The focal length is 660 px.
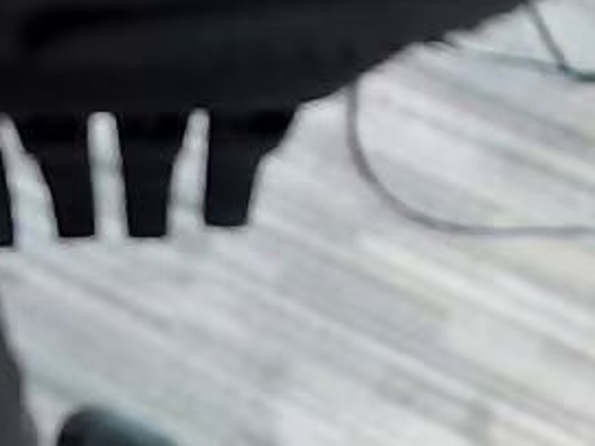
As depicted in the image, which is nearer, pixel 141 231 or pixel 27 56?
pixel 27 56

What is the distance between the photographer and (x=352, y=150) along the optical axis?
0.656 metres

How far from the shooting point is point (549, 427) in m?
0.618

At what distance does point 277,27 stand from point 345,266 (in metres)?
0.568

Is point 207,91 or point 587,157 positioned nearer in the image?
point 207,91

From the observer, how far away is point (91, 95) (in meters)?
0.065

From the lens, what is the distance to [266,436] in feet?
1.879

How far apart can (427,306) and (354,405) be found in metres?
0.110

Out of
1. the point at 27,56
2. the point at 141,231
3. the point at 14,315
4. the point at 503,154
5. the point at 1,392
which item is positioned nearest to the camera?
the point at 27,56

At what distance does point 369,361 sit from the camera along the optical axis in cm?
60.5

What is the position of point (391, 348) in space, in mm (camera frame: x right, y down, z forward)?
(79, 109, 612)

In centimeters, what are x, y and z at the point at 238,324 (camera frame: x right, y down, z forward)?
(-5.2, 8.9, 59.3)

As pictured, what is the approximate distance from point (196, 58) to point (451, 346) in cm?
58.9

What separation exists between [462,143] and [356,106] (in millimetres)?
102

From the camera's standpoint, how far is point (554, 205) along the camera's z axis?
67.0 cm

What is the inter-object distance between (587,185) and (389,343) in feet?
0.766

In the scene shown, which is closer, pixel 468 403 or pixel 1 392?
pixel 1 392

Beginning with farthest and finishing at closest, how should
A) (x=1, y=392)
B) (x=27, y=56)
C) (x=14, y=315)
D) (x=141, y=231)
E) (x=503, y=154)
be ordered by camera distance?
(x=503, y=154) → (x=14, y=315) → (x=141, y=231) → (x=1, y=392) → (x=27, y=56)

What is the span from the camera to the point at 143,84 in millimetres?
65

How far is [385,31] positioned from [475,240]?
60.5 centimetres

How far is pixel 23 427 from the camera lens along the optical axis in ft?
0.317

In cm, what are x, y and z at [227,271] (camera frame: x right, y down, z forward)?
(-6.3, 4.3, 60.3)

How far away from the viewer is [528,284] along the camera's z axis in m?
0.647
